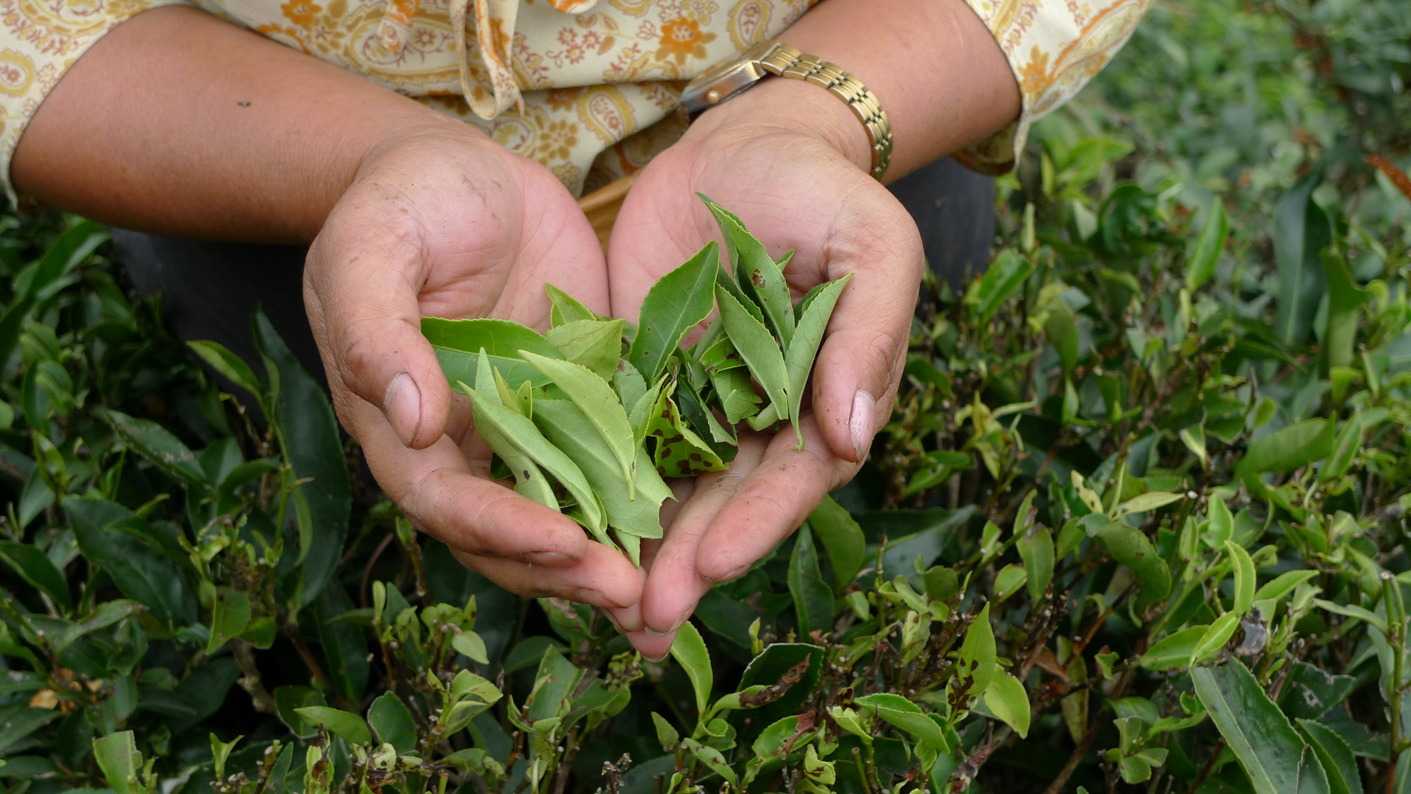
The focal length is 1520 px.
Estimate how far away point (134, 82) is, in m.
0.502
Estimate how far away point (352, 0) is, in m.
0.500
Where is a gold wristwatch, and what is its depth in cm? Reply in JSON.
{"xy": [791, 69], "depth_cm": 51.5}
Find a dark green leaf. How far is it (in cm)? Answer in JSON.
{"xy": [308, 457], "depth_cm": 47.5}
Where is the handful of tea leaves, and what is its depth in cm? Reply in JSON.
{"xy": [638, 383], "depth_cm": 43.8}
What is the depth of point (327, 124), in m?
0.483
